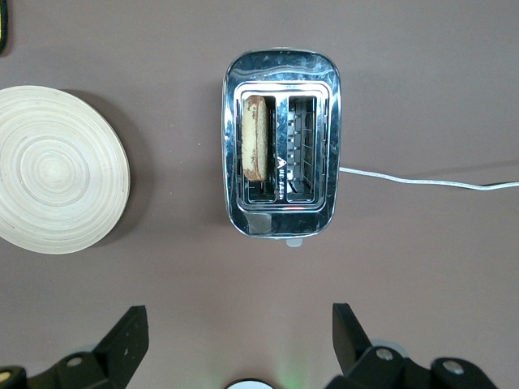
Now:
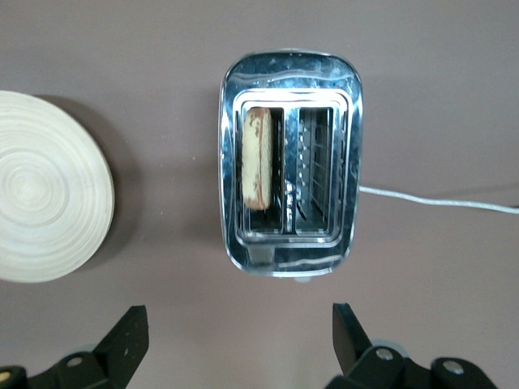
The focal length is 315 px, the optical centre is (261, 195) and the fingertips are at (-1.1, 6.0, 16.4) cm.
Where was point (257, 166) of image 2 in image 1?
[254, 142]
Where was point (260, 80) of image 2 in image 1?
[256, 75]
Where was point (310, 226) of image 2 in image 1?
[300, 197]
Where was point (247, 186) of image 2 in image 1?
[246, 159]
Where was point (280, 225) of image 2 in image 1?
[274, 196]
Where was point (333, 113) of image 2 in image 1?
[317, 100]
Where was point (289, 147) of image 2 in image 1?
[281, 129]
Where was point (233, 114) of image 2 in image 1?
[234, 102]
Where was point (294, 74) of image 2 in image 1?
[284, 69]
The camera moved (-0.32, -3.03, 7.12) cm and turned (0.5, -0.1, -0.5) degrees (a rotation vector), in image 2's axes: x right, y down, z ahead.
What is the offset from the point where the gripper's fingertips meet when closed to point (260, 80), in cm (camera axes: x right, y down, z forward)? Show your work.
In image 1: (256, 75)
Lens distortion: small
Without the rotation = (256, 75) rotated by (-0.5, 0.1, 0.5) degrees = (258, 78)
Disparity in x = 258 - 260 = -2 px, too small to triangulate
Depth ≈ 31.7 cm
Right of the camera = (x - centre x) × depth / focal length = (260 - 261) × 31.7 / 315 = -0.1 cm
Down from the camera = (y - centre y) × depth / focal length = (80 - 195) × 31.7 / 315 = -11.6 cm
From the fingertips = (right, down, depth) - fingertips = (-0.1, -11.6, 31.7) - (-1.1, 6.0, 16.4) = (1.0, -17.6, 15.3) cm
Between the fingers? no
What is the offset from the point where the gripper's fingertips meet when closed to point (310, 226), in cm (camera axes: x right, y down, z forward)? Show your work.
In image 1: (300, 197)
Lens distortion: small
Without the rotation = (300, 197) rotated by (-0.5, 0.1, 0.5) degrees = (301, 200)
Disparity in y = 200 - 226 = -26 px
Pixels from centre = 200 - 195 = 5 px
Depth = (focal length × move down - pixels from centre × move ahead) / disparity = (315 × (-3.03) - 5 × 7.12) / (-26) = (-954.45 - 35.6) / (-26) = -990.05 / (-26) = 38.1 cm
Right of the camera = (x - centre x) × depth / focal length = (310 - 261) × 38.1 / 315 = 5.9 cm
Down from the camera = (y - centre y) × depth / focal length = (226 - 195) × 38.1 / 315 = 3.7 cm
From the fingertips = (right, down, depth) - fingertips = (5.9, 3.7, 38.1) - (-1.1, 6.0, 16.4) = (7.0, -2.3, 21.7) cm
Between the fingers? no
